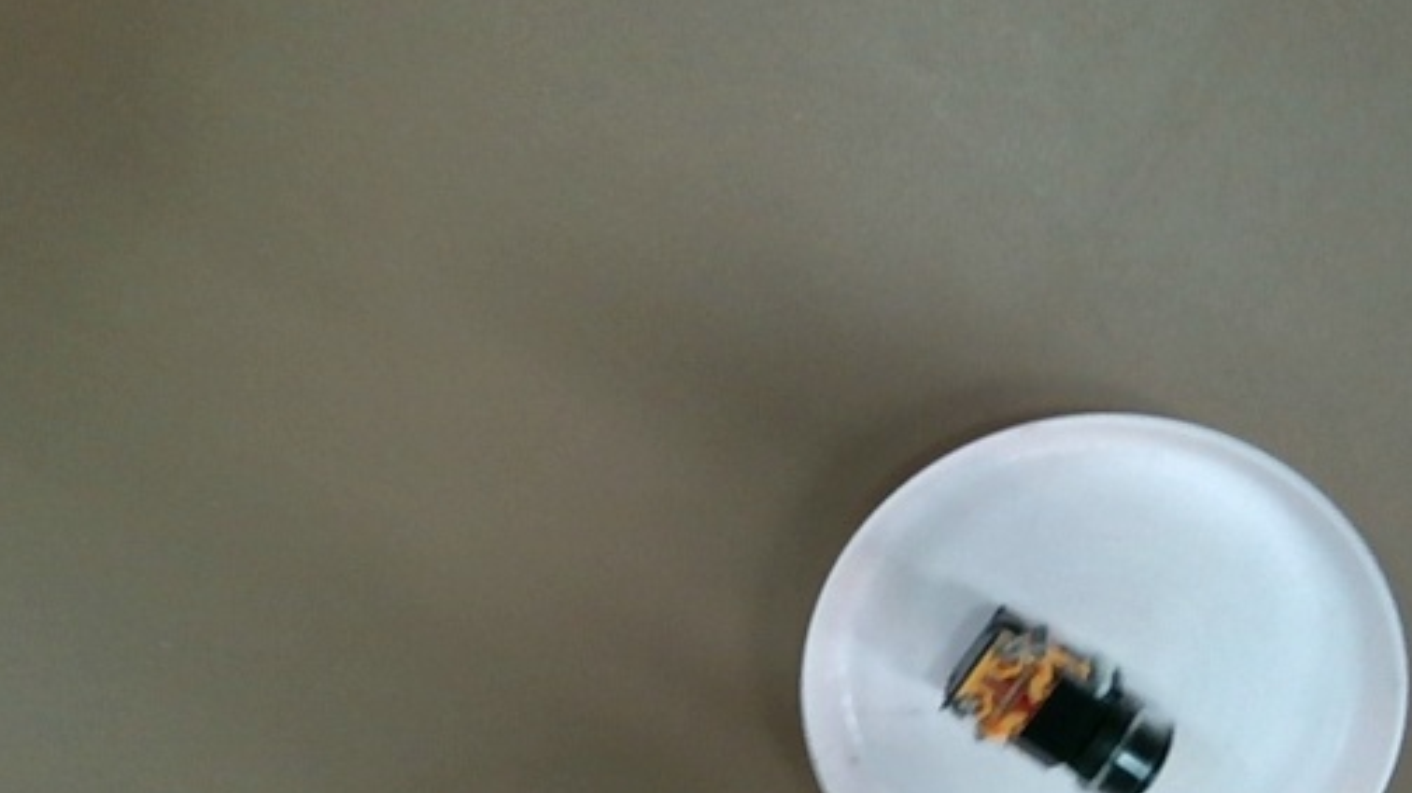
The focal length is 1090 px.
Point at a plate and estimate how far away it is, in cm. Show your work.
Pixel: (1172, 553)
Opposite edges: (802, 686), (1407, 686)
Size in the image = 1407 - 802 = 605 px
Actual size: about 18.6 cm
Depth = focal length * actual size / size in the image = 1090 * 18.6 / 605 = 33.5 cm
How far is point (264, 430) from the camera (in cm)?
38.3
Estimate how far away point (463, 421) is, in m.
0.37
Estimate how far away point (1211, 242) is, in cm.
31.4
